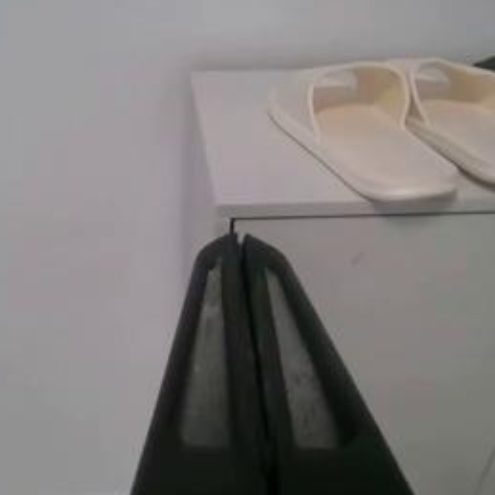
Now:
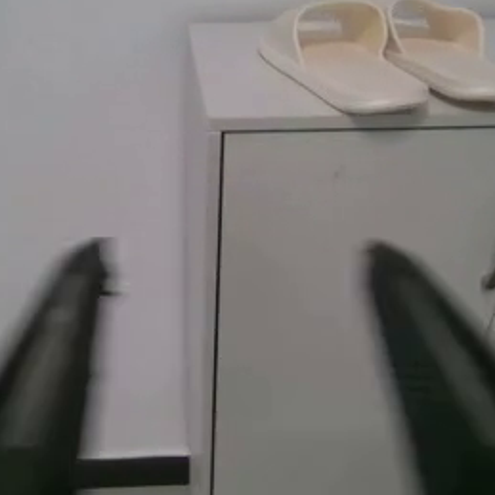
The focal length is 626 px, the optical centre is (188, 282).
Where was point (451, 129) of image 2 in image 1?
[481, 213]
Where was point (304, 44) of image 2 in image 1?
[319, 110]
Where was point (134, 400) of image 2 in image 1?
[132, 448]
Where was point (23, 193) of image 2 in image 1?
[16, 243]
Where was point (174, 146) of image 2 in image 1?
[176, 195]
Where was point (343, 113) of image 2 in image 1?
[364, 199]
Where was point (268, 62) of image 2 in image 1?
[279, 126]
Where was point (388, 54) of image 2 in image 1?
[410, 122]
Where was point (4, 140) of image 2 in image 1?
out of view
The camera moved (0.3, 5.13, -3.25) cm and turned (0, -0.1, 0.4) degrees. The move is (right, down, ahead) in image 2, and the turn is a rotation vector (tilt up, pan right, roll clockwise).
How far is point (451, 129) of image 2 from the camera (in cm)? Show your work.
In image 1: (481, 213)
Lens distortion: small
Without the rotation = (481, 213) rotated by (0, 0.1, -0.4) degrees = (482, 211)
Disparity in y = 211 − 129 = 82 px
Pixels from centre = 211 − 282 = -71 px
Depth = (focal length × move down − pixels from centre × move ahead) ÷ disparity = (626 × 5.13 − (-71) × (-3.25)) ÷ 82 = (3211.38 − 230.75) ÷ 82 = 2980.63 ÷ 82 = 36.3 cm
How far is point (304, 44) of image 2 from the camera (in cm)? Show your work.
In image 1: (319, 110)
Lens distortion: small
Without the rotation = (319, 110) rotated by (0, 0.1, -0.4) degrees = (319, 109)
Disparity in y = 109 − 44 = 65 px
Pixels from centre = 109 − 282 = -173 px
Depth = (focal length × move down − pixels from centre × move ahead) ÷ disparity = (626 × 5.13 − (-173) × (-3.25)) ÷ 65 = (3211.38 − 562.25) ÷ 65 = 2649.13 ÷ 65 = 40.8 cm
